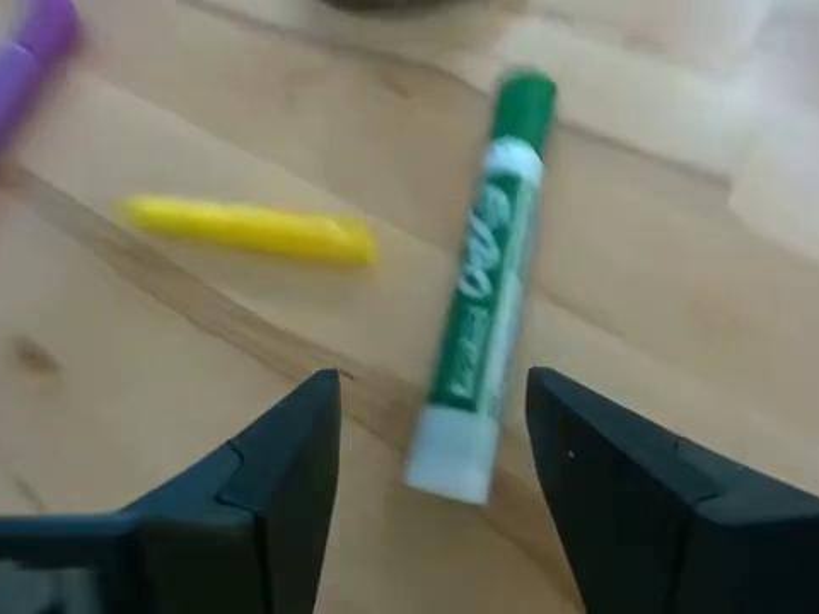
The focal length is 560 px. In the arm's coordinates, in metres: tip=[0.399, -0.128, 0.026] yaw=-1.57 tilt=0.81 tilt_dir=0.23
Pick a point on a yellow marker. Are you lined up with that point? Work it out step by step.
Yellow marker: at (301, 236)
Spot straight below the gripper: (455, 417)
Offset right in the picture ≈ -0.042 m
Offset up in the picture ≈ 0.055 m
Picture right, in the arm's axes = (cos(yaw), sin(yaw)) = (cos(-1.57), sin(-1.57)) = (0.001, -1.000)
Picture up, in the arm's axes = (-sin(yaw), cos(yaw)) = (1.000, 0.001)
Move = offset right × picture right + offset up × picture up = -0.042 × (0.001, -1.000) + 0.055 × (1.000, 0.001) = (0.055, 0.042) m
New position = tip + move = (0.399, -0.128) + (0.055, 0.042) = (0.454, -0.086) m
Distance to move = √(0.055² + 0.042²) = 0.069 m
Lined up (within 0.02 m)? 0.069 ≥ 0.02, so no
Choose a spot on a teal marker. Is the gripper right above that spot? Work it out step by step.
Teal marker: at (453, 454)
Spot straight below the gripper: (455, 417)
Offset right in the picture ≈ -0.001 m
Offset up in the picture ≈ -0.008 m
Picture right, in the arm's axes = (cos(yaw), sin(yaw)) = (cos(-1.57), sin(-1.57)) = (0.001, -1.000)
Picture up, in the arm's axes = (-sin(yaw), cos(yaw)) = (1.000, 0.001)
Move = offset right × picture right + offset up × picture up = -0.001 × (0.001, -1.000) + (-0.008) × (1.000, 0.001) = (-0.008, 0.001) m
New position = tip + move = (0.399, -0.128) + (-0.008, 0.001) = (0.391, -0.127) m
Distance to move = √((-0.008)² + 0.001²) = 0.008 m
Lined up (within 0.02 m)? 0.008 < 0.02, so yes
